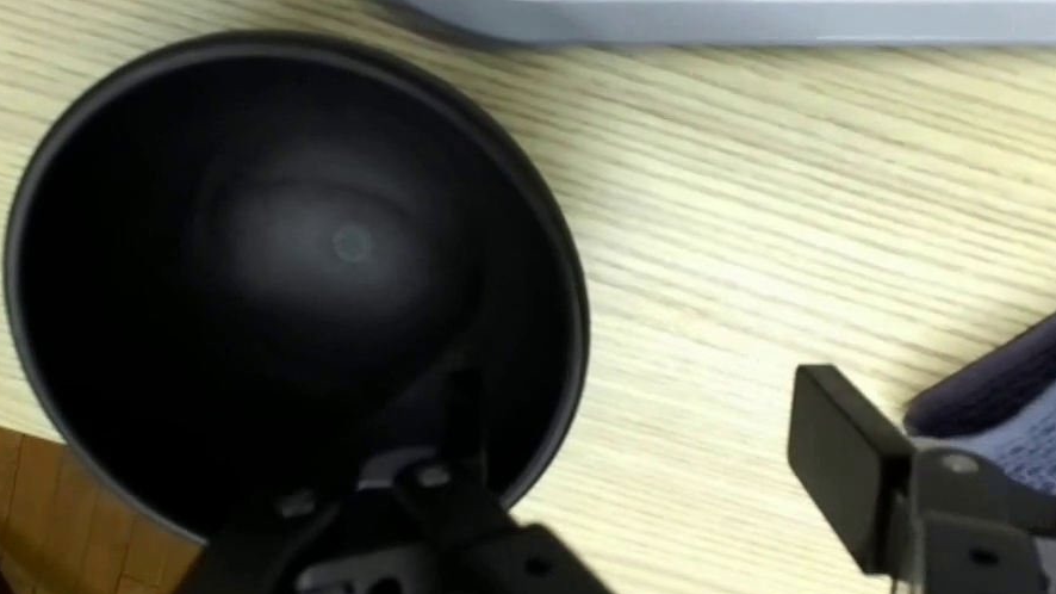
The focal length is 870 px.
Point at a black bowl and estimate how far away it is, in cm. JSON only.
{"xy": [296, 259], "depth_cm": 22.2}
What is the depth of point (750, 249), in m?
0.227
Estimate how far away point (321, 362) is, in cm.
22.7
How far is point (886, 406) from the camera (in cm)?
24.2
